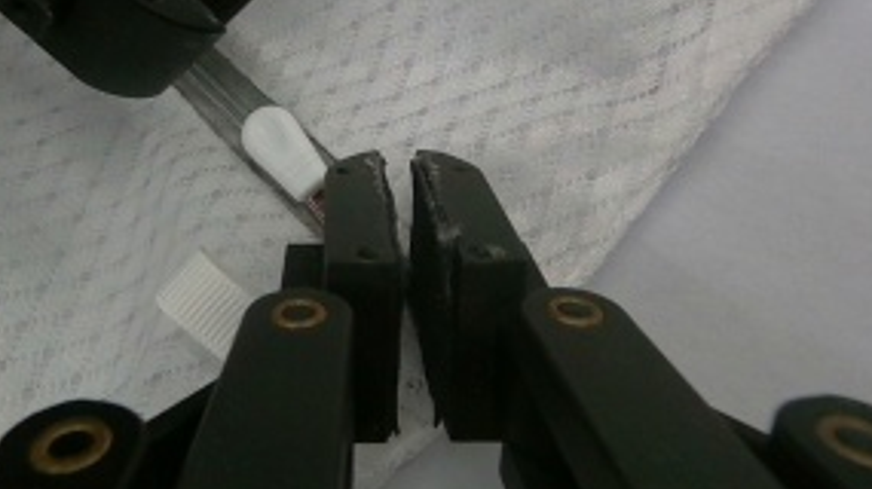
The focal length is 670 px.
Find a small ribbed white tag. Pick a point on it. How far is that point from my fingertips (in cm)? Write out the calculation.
Where the fingertips would meet: pixel (412, 227), depth ≈ 11.2 cm
Small ribbed white tag: pixel (200, 297), depth ≈ 10.2 cm
Ahead = object depth - fingertip depth = 10.2 - 11.2 = -1.0 cm
Right of the fingertips ≈ -3.3 cm
Down from the fingertips ≈ 1.0 cm
Straight-line distance = √(ahead² + right² + down²) = √((-1.0)² + (-3.3)² + 1.0²) = 3.6 cm
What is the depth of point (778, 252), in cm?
10.4
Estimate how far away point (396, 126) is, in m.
0.116
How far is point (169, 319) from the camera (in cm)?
10.7
